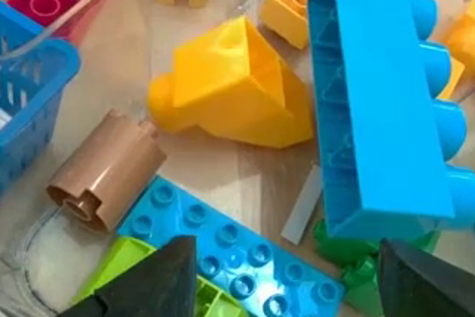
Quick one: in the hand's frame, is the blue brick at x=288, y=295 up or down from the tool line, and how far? down 62 millimetres
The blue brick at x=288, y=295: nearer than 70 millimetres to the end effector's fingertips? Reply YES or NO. NO
